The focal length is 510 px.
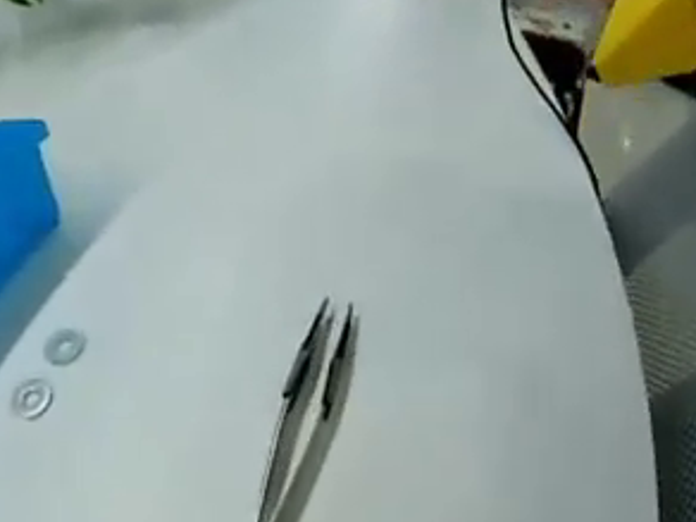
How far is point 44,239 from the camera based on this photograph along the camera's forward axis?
0.204 metres

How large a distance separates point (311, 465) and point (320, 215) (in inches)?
4.77

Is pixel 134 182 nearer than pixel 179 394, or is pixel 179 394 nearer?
pixel 179 394

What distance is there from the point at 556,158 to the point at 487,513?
0.821 ft

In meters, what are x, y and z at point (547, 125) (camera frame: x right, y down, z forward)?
(0.153, -0.110, 0.356)

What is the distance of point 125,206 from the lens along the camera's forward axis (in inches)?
8.86

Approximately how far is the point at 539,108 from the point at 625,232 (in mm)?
149

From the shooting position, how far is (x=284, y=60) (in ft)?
1.271

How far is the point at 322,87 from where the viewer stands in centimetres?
34.6

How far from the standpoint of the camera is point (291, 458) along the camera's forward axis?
0.461ft

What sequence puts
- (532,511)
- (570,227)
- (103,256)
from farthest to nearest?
(570,227)
(103,256)
(532,511)

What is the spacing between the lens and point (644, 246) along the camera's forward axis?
0.852 ft

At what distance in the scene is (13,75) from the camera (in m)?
0.388

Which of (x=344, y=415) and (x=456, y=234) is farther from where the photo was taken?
(x=456, y=234)

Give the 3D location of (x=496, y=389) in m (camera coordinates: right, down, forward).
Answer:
(0.054, 0.043, 0.170)

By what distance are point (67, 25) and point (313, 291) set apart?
0.564 m

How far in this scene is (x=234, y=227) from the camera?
21.8 cm

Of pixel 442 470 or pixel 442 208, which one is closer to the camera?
pixel 442 470

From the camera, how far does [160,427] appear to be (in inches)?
5.59

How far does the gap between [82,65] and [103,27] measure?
0.147 meters

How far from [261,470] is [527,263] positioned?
0.154 metres

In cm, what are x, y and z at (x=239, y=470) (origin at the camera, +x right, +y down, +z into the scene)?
(-3.1, 6.1, 13.5)

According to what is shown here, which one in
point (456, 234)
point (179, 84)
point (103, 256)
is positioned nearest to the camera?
point (103, 256)
